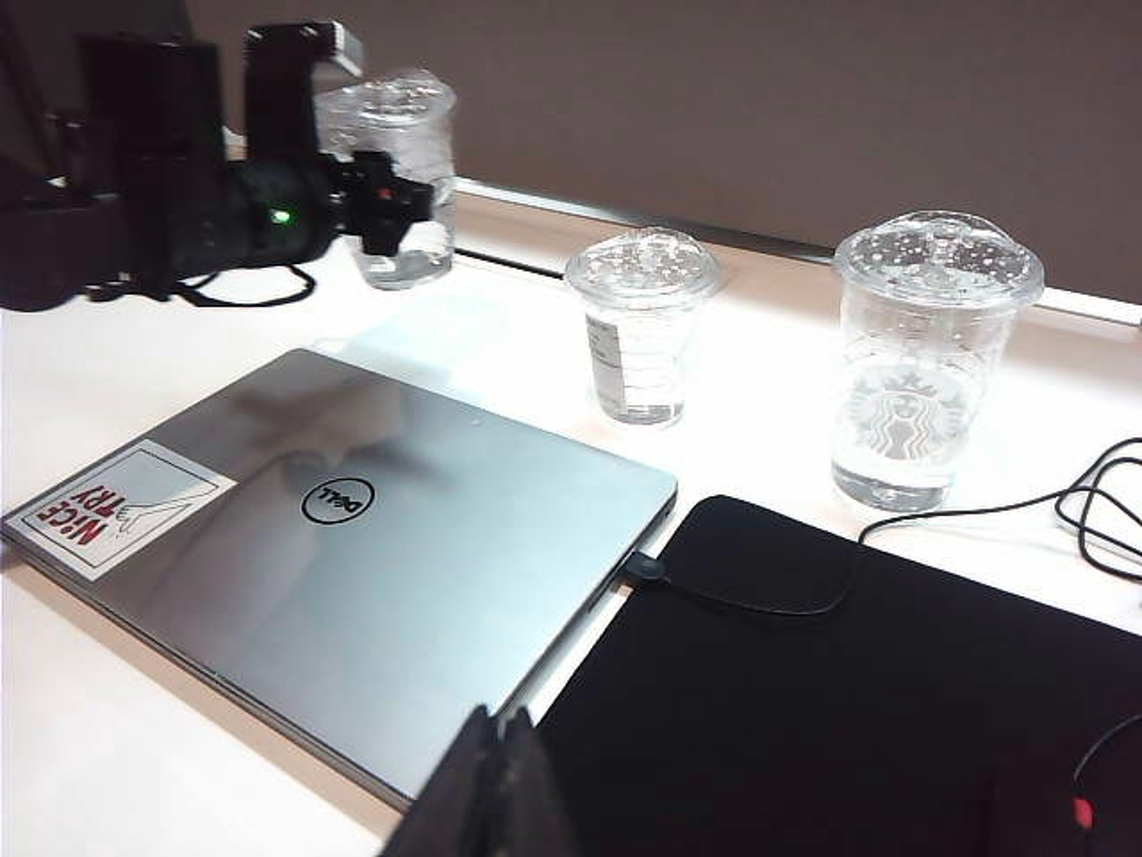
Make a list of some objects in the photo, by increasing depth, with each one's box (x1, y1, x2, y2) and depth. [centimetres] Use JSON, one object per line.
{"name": "black computer mouse", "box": [987, 723, 1142, 857], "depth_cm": 30.1}
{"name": "black mouse pad", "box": [541, 496, 1142, 857], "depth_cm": 35.0}
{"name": "clear plastic cup", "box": [832, 211, 1044, 512], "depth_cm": 37.7}
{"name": "silver Dell laptop", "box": [4, 350, 676, 805], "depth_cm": 42.3}
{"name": "clear plastic cup", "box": [566, 229, 721, 425], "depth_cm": 47.9}

